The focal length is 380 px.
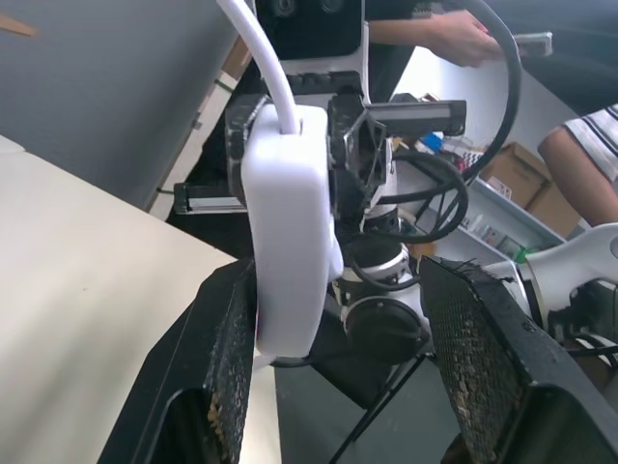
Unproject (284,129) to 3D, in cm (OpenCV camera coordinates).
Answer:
(-0.5, -2.0, 7.3)

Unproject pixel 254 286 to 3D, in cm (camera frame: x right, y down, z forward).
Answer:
(-1.2, 1.2, 8.7)

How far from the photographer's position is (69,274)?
365 mm

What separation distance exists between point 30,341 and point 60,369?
0.106 feet

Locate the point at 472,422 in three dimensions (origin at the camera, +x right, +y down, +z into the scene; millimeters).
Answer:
(31, 36, 72)

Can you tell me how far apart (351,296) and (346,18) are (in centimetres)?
21.6

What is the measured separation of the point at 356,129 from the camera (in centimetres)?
8.3

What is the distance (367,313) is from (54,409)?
227mm

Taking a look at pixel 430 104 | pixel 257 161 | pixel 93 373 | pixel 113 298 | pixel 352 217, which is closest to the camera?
pixel 257 161

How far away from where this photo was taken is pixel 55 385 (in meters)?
0.257

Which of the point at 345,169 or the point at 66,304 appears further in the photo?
the point at 66,304

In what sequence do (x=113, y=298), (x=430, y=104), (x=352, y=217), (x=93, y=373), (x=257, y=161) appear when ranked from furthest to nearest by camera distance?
(x=113, y=298) → (x=93, y=373) → (x=430, y=104) → (x=352, y=217) → (x=257, y=161)

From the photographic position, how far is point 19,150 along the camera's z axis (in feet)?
1.787

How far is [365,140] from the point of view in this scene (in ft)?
0.288

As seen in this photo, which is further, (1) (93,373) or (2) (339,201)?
(1) (93,373)

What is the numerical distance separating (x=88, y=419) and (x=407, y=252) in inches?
10.15

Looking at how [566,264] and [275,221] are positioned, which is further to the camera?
[566,264]

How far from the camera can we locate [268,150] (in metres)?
0.070

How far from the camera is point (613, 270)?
0.269m

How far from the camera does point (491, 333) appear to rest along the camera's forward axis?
6.4 centimetres

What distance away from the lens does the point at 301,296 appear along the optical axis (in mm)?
82
